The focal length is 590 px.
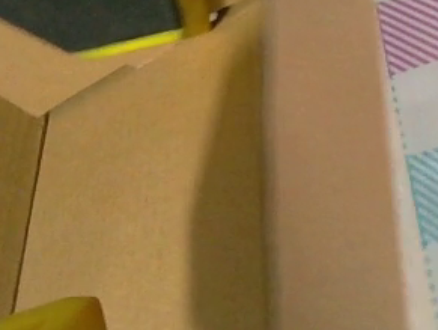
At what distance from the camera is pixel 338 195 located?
10.7cm

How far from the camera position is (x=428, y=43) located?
1.886 ft

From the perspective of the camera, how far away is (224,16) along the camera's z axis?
188 mm

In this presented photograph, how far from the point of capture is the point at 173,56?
0.654 feet

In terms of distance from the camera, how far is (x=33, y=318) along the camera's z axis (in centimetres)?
8.8

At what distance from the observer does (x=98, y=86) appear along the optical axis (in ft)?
0.74

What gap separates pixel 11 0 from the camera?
14.3 centimetres

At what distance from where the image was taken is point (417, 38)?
583 millimetres
